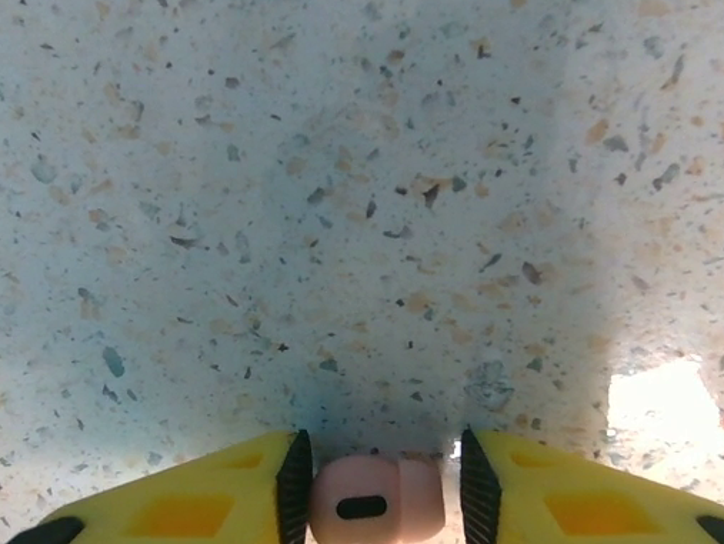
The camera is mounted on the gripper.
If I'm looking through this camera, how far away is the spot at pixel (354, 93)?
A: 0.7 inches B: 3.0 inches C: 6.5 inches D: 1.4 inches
B: 3.0 inches
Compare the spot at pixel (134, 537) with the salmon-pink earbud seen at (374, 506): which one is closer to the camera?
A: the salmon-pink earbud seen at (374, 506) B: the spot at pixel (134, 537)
B: the spot at pixel (134, 537)
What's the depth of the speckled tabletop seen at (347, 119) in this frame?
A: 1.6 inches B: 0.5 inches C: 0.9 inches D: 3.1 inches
D: 3.1 inches
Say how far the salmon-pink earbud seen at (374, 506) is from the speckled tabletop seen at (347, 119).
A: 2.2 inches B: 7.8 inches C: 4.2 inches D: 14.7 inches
A: 2.2 inches
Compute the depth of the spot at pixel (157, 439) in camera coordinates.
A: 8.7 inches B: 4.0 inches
B: 4.0 inches
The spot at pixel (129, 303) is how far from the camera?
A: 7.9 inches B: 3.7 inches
B: 3.7 inches
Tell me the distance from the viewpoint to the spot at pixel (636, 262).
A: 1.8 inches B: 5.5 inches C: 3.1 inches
C: 3.1 inches
